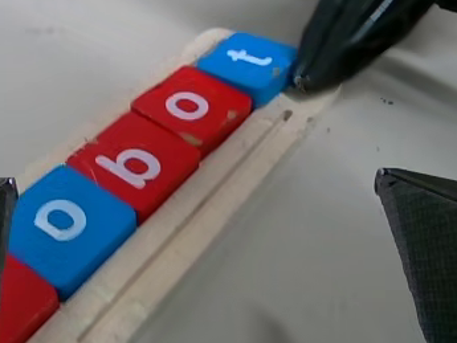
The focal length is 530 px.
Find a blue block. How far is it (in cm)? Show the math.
Pixel: (68, 223)
Edges: (27, 264), (101, 189)
Span in pixels = √((101 − 27)² + (264 − 189)²) = 105 px
True span ≈ 3.0 cm
Distance from the camera = focal length × true span / span in pixels = 530 × 3.0 / 105 = 15.1 cm
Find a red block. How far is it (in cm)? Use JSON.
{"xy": [192, 103], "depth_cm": 17.7}
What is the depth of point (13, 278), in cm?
12.8
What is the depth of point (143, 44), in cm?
21.7
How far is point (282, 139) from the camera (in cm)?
17.4
